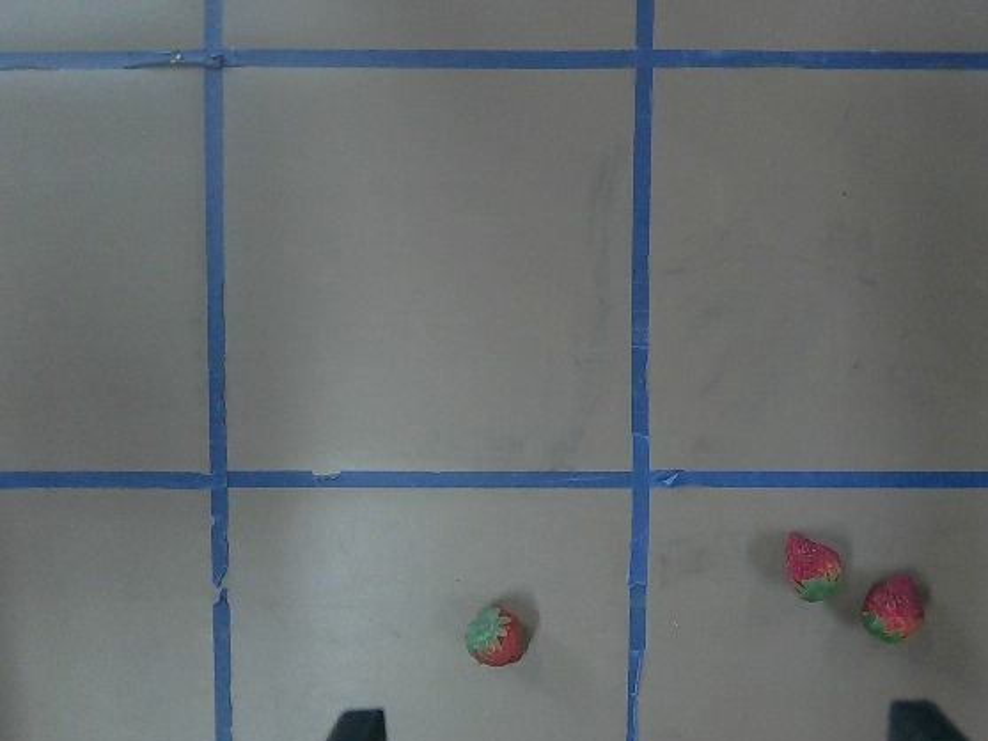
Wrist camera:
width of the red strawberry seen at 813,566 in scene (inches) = 1.2
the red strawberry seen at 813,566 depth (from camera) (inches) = 17.7
